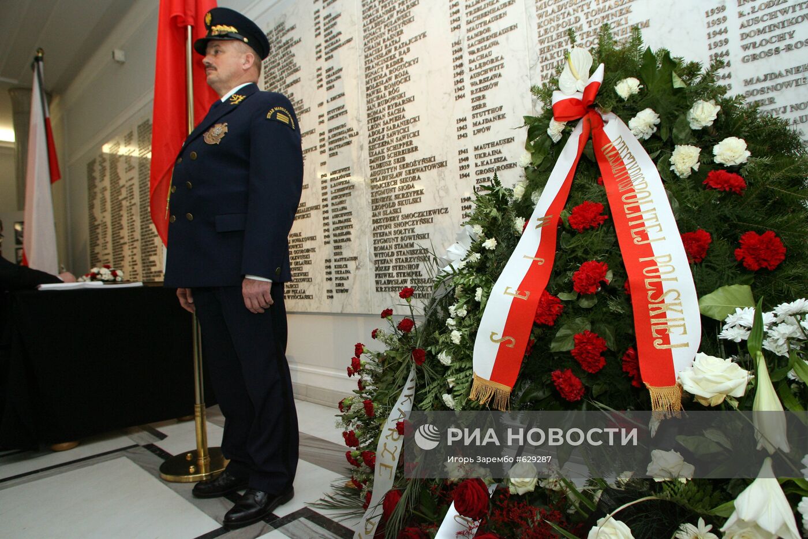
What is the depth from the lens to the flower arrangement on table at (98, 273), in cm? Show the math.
Opposite edges: (78, 279), (123, 279)
Real size across the view ≈ 36.6 cm
Size in the image = 123 - 78 = 45 px
Focal length ≈ 490 px
Depth = focal length × real size / size in the image = 490 × 36.6 / 45 = 398.5 cm
